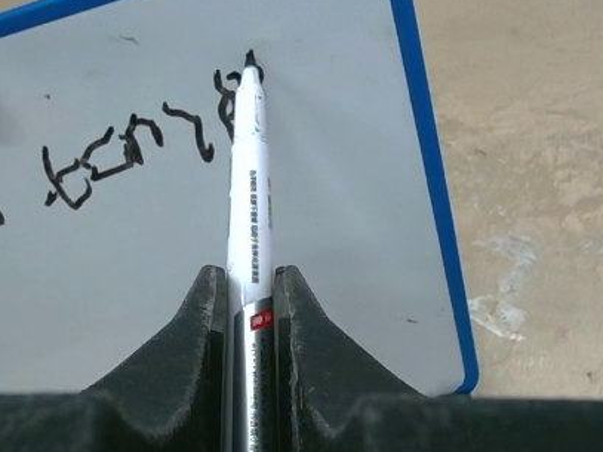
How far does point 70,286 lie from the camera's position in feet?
0.80

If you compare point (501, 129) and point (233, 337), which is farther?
point (501, 129)

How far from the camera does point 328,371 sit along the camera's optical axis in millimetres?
85

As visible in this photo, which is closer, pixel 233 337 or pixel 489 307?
pixel 233 337

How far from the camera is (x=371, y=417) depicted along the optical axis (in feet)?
0.12

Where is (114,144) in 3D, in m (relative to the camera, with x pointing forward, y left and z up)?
(0.202, 0.060, 0.026)

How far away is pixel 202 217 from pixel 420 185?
2.92 inches

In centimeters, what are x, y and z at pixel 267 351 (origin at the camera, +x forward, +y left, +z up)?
(11.6, 0.6, -2.3)

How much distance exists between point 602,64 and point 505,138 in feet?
0.25

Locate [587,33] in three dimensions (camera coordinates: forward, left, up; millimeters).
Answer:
(406, -176, 119)

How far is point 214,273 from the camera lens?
0.447 ft

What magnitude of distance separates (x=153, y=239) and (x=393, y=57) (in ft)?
0.34

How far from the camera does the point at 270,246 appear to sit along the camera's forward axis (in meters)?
0.14

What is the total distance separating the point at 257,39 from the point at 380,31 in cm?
3.4

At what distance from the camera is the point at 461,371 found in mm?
276

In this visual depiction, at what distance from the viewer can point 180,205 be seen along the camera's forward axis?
0.22 metres

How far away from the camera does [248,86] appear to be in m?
0.17

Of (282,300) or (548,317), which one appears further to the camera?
(548,317)

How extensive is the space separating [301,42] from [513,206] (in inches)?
8.34

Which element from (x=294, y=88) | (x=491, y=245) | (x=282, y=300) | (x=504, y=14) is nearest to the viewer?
(x=282, y=300)

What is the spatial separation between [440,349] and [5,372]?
0.613 feet

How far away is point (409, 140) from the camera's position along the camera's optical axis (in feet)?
0.66

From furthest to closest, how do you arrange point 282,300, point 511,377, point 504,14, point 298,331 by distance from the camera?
1. point 504,14
2. point 511,377
3. point 282,300
4. point 298,331
